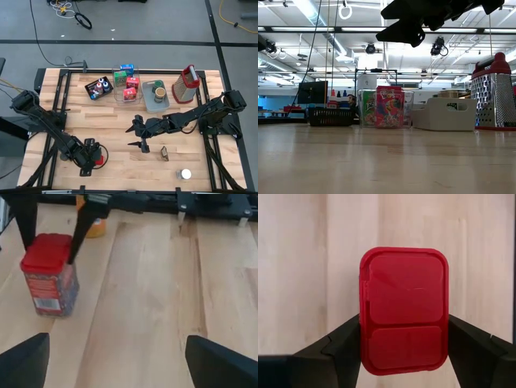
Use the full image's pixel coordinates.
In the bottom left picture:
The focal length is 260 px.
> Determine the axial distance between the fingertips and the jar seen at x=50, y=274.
about 162 mm
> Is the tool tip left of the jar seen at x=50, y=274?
no
